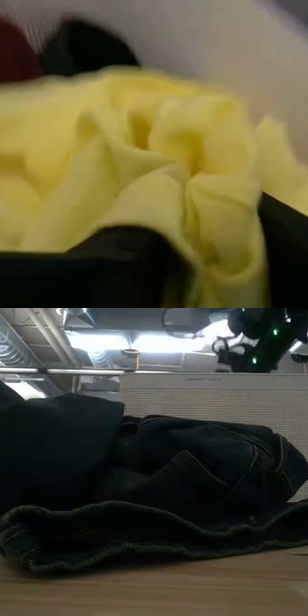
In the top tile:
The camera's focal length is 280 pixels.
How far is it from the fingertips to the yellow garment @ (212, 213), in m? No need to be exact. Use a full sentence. The yellow garment @ (212, 213) sits 0.04 m from the gripper's fingertips.
